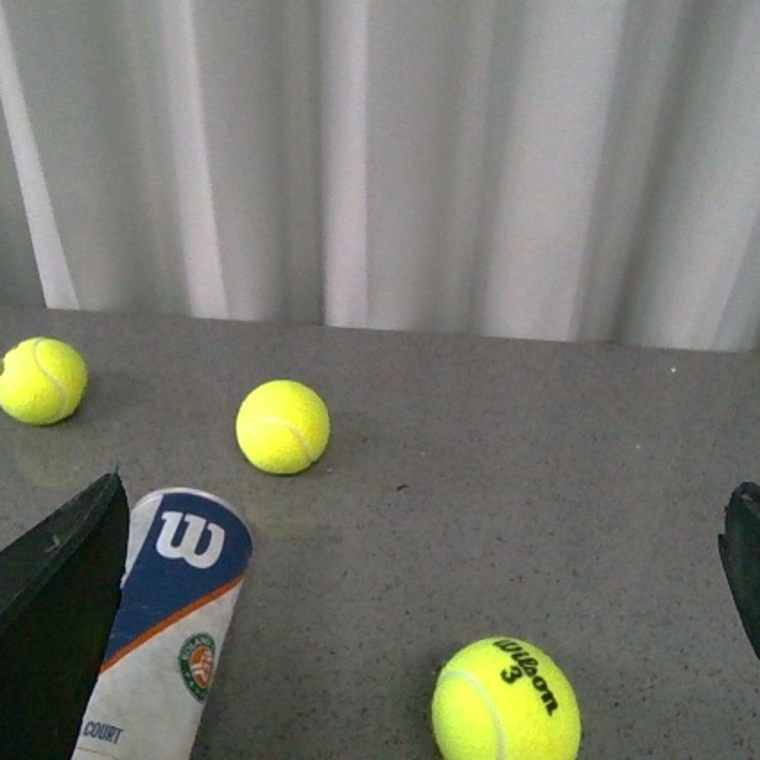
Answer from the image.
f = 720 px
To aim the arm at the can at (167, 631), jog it 98 millimetres left and 221 millimetres down.
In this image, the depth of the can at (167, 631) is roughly 338 millimetres.
